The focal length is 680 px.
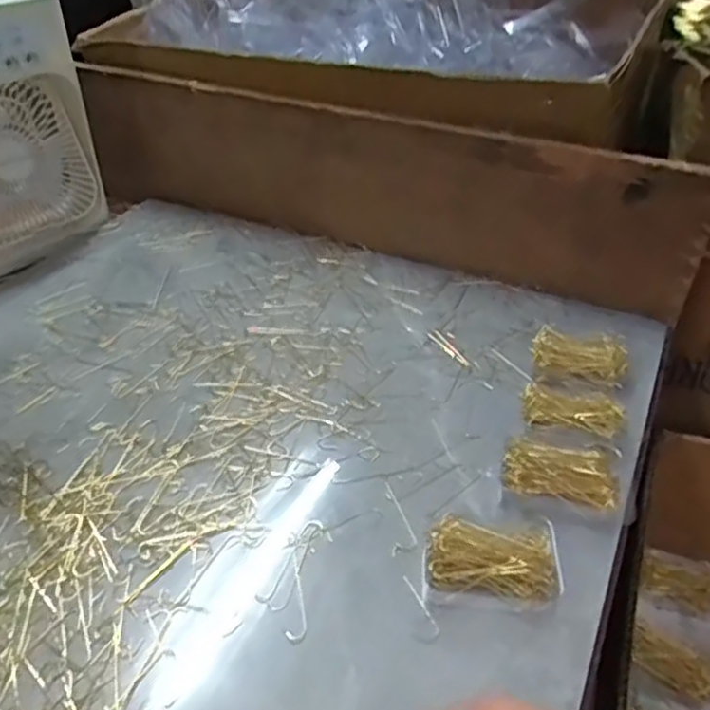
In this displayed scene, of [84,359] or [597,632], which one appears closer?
[597,632]

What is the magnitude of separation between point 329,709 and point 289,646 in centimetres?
3.9

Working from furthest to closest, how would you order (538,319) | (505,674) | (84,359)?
(538,319) > (84,359) > (505,674)

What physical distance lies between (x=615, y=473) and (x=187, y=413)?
0.312 metres

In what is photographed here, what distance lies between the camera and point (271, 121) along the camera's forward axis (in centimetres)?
70.9

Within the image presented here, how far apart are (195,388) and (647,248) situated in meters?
0.414

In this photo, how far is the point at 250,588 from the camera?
39.8 centimetres

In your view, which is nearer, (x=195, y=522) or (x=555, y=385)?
(x=195, y=522)

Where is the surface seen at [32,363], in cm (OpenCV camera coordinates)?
(-27.5, 0.7, 57.4)

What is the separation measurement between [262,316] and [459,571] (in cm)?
32.0

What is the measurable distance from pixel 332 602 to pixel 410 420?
16.8 cm

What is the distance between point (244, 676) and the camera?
35.7 cm

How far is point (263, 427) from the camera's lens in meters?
0.511

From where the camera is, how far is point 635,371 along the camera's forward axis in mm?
550

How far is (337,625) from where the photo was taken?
0.384 metres

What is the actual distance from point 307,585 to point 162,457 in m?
0.150

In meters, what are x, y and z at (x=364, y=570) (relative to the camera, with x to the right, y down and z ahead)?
(0.005, 0.131, 0.412)

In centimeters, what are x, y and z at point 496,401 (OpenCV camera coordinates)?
(11.0, 3.6, 53.0)

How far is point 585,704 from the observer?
0.358 meters

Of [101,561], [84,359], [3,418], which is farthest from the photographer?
[84,359]

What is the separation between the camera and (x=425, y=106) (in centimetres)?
69.7

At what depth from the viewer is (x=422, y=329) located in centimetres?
61.9

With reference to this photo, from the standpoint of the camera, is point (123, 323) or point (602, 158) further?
point (123, 323)
